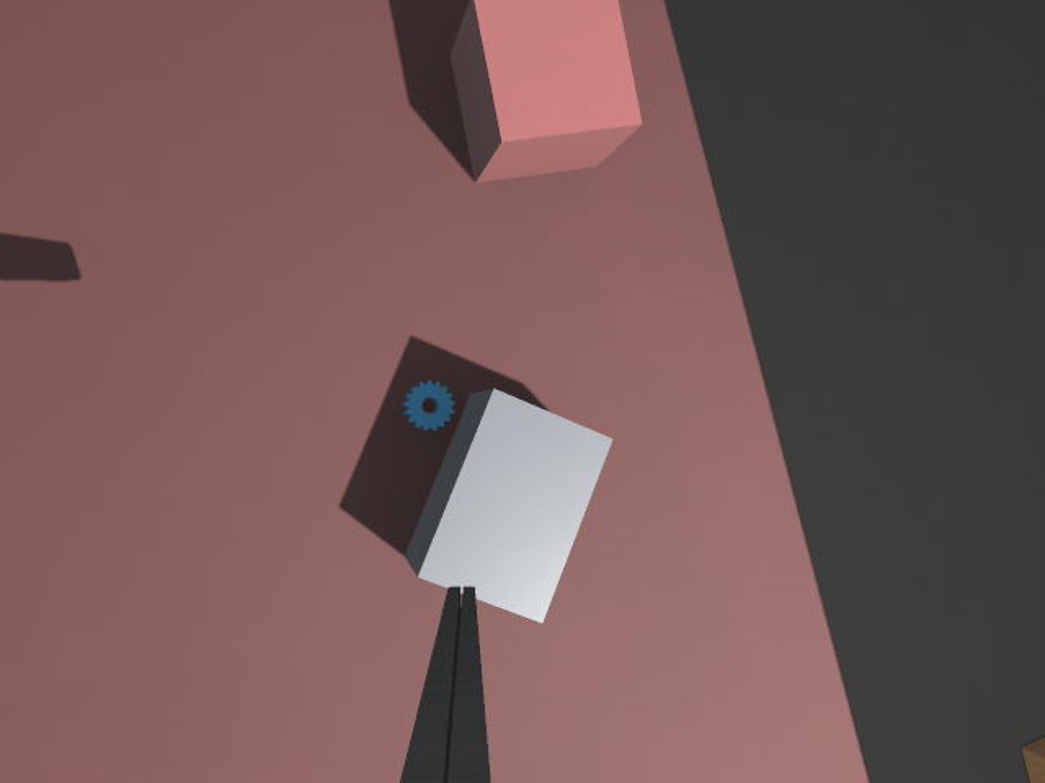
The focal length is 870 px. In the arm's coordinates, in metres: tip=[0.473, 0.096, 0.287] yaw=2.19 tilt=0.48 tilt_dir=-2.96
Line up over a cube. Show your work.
Cube: at (542, 85)
Where the gripper would land: (387, 510)
Offset right in the picture ≈ 0.056 m
Offset up in the picture ≈ 0.169 m
Picture right, in the arm's axes = (cos(yaw), sin(yaw)) = (cos(2.19), sin(2.19)) = (-0.580, 0.814)
Picture up, in the arm's axes = (-sin(yaw), cos(yaw)) = (-0.814, -0.580)
Move = offset right × picture right + offset up × picture up = 0.056 × (-0.580, 0.814) + 0.169 × (-0.814, -0.580) = (-0.170, -0.052) m
New position = tip + move = (0.473, 0.096) + (-0.170, -0.052) = (0.303, 0.044) m
Length of the move = √((-0.170)² + (-0.052)²) = 0.178 m
Lined up before the move (within 0.02 m)? 0.178 ≥ 0.02, so no
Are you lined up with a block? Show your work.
Block: at (508, 503)
Where the gripper would land: (387, 510)
Offset right in the picture ≈ 0.042 m
Offset up in the picture ≈ 0.006 m
Picture right, in the arm's axes = (cos(yaw), sin(yaw)) = (cos(2.19), sin(2.19)) = (-0.580, 0.814)
Picture up, in the arm's axes = (-sin(yaw), cos(yaw)) = (-0.814, -0.580)
Move = offset right × picture right + offset up × picture up = 0.042 × (-0.580, 0.814) + 0.006 × (-0.814, -0.580) = (-0.029, 0.031) m
New position = tip + move = (0.473, 0.096) + (-0.029, 0.031) = (0.444, 0.127) m
Length of the move = √((-0.029)² + 0.031²) = 0.042 m
Lined up (within 0.02 m)? 0.042 ≥ 0.02, so no
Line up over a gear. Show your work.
Gear: at (438, 400)
Where the gripper would land: (387, 510)
Offset right in the picture ≈ 0.021 m
Offset up in the picture ≈ 0.047 m
Picture right, in the arm's axes = (cos(yaw), sin(yaw)) = (cos(2.19), sin(2.19)) = (-0.580, 0.814)
Picture up, in the arm's axes = (-sin(yaw), cos(yaw)) = (-0.814, -0.580)
Move = offset right × picture right + offset up × picture up = 0.021 × (-0.580, 0.814) + 0.047 × (-0.814, -0.580) = (-0.050, -0.010) m
New position = tip + move = (0.473, 0.096) + (-0.050, -0.010) = (0.423, 0.086) m
Length of the move = √((-0.050)² + (-0.010)²) = 0.051 m
Lined up before the move (within 0.02 m)? 0.051 ≥ 0.02, so no
